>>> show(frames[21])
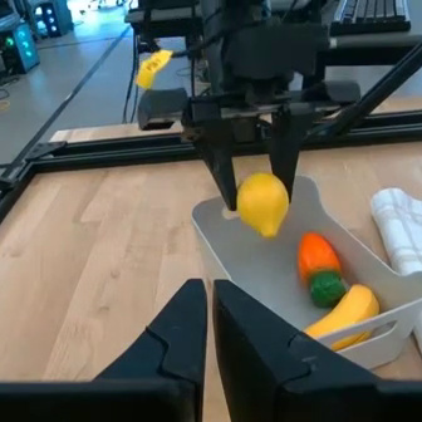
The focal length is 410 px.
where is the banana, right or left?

Right

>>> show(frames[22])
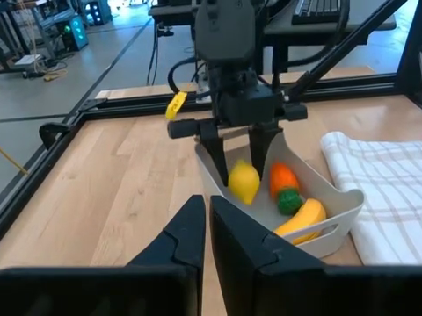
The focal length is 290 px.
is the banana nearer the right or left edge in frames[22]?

Right

